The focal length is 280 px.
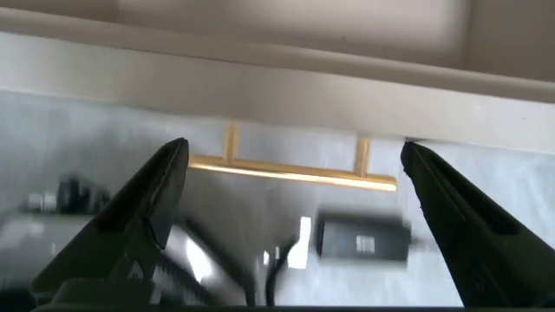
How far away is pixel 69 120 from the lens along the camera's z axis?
0.682 m

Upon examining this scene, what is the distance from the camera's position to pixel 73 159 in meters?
0.664

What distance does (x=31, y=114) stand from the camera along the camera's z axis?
2.221 feet

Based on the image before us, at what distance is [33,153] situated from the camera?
0.660 m

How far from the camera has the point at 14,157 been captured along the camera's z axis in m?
0.658

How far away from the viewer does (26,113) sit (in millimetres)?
678
